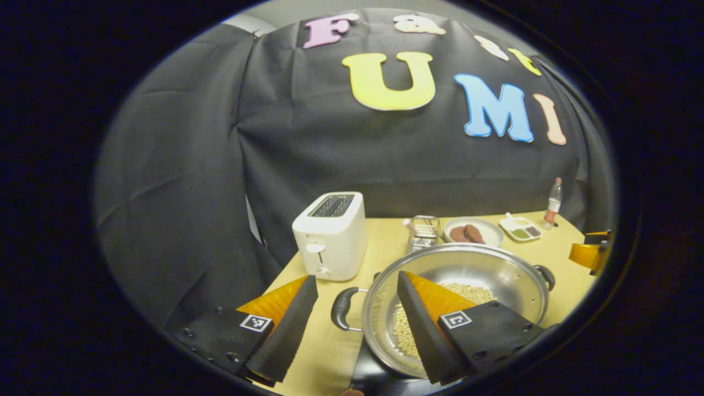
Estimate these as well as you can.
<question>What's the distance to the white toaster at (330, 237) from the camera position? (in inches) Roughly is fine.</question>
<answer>13 inches.</answer>
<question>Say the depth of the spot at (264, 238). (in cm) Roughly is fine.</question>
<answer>80 centimeters.</answer>
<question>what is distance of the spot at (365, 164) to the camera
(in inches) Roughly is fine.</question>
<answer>24 inches.</answer>
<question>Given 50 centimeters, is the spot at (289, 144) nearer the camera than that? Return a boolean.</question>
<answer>False</answer>
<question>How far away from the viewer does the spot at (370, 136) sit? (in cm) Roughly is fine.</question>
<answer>57 centimeters.</answer>
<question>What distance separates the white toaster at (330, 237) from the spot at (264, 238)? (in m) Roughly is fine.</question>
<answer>0.64 meters.</answer>
